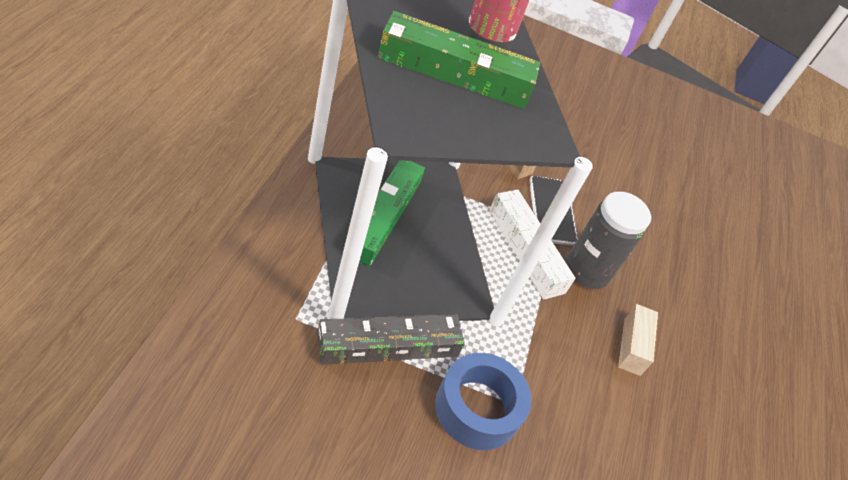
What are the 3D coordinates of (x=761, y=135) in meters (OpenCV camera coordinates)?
(0.706, -0.219, 1.536)

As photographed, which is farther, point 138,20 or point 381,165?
point 138,20

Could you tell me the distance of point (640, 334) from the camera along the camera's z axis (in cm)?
106.4

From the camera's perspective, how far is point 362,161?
1203 mm

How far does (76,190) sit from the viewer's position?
6.451 feet

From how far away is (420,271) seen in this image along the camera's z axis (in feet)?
3.563

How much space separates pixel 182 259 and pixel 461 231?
3.344 feet

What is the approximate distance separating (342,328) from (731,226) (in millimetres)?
772

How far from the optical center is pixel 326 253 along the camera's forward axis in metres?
1.066

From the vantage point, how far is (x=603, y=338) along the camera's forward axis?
1.095 meters

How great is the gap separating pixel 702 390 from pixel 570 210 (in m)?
0.355

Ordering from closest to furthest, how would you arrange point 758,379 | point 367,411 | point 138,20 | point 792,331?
point 367,411 < point 758,379 < point 792,331 < point 138,20

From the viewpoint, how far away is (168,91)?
7.490 feet

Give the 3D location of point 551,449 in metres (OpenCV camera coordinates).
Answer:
(0.166, 0.273, 0.959)

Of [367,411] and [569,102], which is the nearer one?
[367,411]

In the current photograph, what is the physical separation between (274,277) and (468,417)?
0.335 metres

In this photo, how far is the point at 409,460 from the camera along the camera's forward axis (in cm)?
90.3
